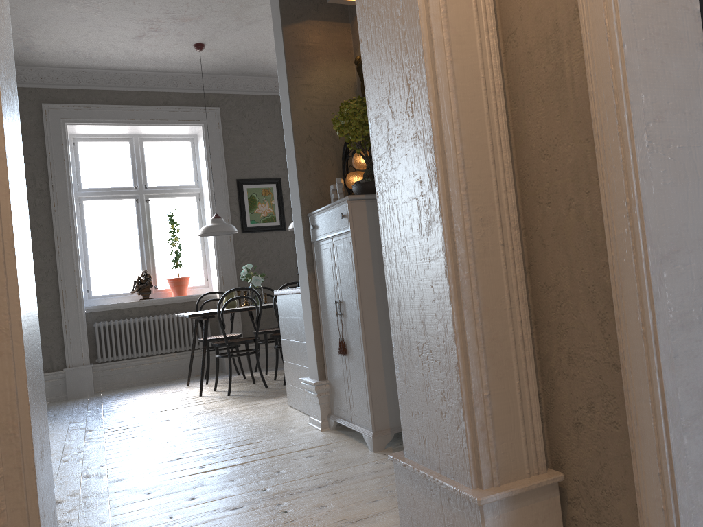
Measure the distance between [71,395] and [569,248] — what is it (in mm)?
5872

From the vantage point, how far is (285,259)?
7082mm

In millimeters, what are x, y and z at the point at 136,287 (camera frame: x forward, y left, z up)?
(6574, 2611, -256)

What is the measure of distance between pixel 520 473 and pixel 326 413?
2204 mm

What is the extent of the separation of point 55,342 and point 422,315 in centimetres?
553

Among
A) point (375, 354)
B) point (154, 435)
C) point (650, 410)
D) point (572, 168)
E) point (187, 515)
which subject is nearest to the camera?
point (650, 410)

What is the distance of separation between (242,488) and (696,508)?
77.5 inches

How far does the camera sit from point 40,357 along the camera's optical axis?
143cm

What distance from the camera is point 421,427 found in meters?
1.73

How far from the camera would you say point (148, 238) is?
682 cm

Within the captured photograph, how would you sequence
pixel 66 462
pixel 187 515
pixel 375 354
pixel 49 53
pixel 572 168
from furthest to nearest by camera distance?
pixel 49 53, pixel 66 462, pixel 375 354, pixel 187 515, pixel 572 168

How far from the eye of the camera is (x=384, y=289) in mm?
3132

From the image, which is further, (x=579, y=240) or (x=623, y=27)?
(x=579, y=240)

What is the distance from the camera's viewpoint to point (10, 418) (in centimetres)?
109

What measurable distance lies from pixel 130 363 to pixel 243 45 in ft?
11.5

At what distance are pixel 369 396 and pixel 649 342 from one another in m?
1.97

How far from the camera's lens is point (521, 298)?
158 centimetres

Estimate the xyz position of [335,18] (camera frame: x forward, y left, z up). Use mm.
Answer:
(3837, 268, 1544)

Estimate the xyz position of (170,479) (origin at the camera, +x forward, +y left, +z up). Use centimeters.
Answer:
(294, 100, -104)

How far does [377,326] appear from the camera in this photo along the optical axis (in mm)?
3102

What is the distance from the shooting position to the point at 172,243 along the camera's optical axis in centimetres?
680

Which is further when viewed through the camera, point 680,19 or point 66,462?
point 66,462
